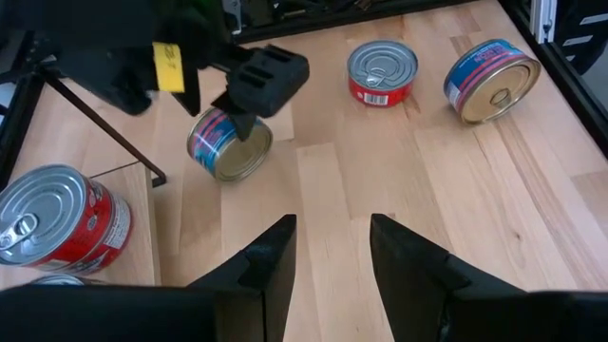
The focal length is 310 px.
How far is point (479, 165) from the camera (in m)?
0.338
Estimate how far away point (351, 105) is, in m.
0.394
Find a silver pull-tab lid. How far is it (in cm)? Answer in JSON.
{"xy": [24, 226], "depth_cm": 24.4}
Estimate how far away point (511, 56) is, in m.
0.298
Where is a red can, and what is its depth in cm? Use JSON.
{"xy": [64, 215], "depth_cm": 24.5}
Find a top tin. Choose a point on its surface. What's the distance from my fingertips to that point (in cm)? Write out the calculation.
Where the fingertips would meet: pixel (335, 227), depth ≈ 11.0 cm
Top tin: pixel (383, 61), depth ≈ 38.1 cm
Forward = object depth - fingertip depth = 38.1 - 11.0 = 27.1 cm
Right of the fingertips ≈ 8.5 cm
Down from the fingertips ≈ -15.8 cm
Distance = √(forward² + right² + down²) = √(27.1² + 8.5² + (-15.8)²) = 32.5 cm
